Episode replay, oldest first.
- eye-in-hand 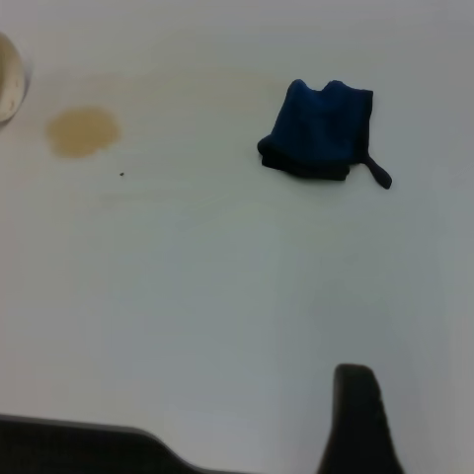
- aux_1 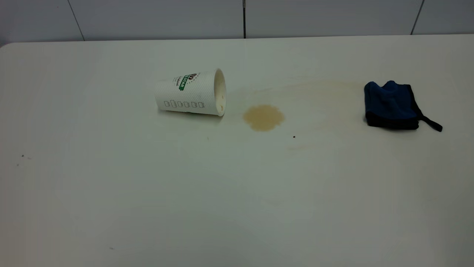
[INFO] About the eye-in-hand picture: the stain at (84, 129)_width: 7 cm
